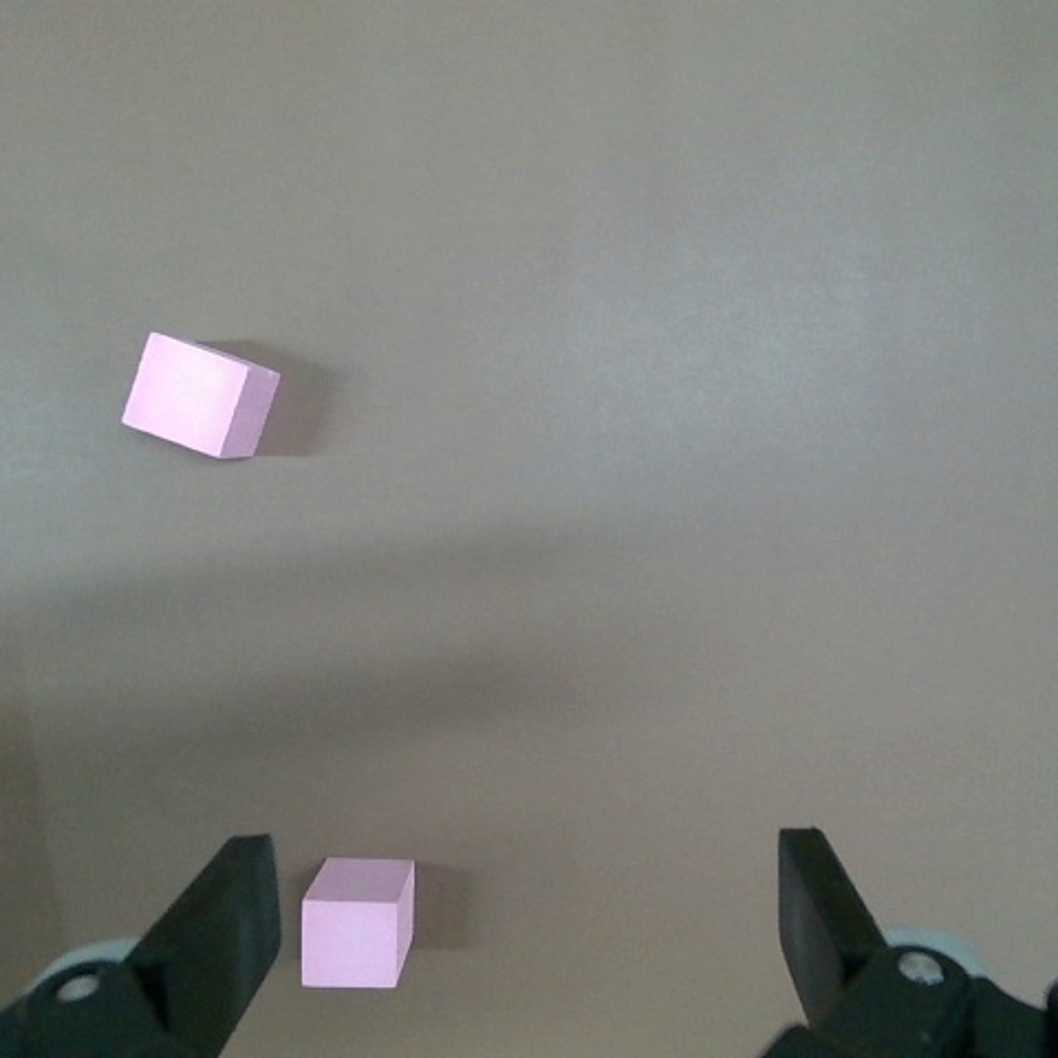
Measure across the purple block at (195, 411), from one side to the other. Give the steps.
True size ≈ 6.1 cm
Edges: (184, 447), (216, 351)
Apparent size = √((216 − 184)² + (447 − 351)²) = 101 px
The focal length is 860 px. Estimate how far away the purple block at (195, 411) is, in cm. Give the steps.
Distance from the camera = focal length × true size ÷ apparent size = 860 × 6.1 ÷ 101 = 51.9 cm
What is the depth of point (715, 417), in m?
0.573
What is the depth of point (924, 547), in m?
0.583
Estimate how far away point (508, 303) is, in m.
0.564
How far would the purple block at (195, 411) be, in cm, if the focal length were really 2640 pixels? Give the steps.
Distance from the camera = focal length × true size ÷ apparent size = 2640 × 6.1 ÷ 101 = 159.4 cm
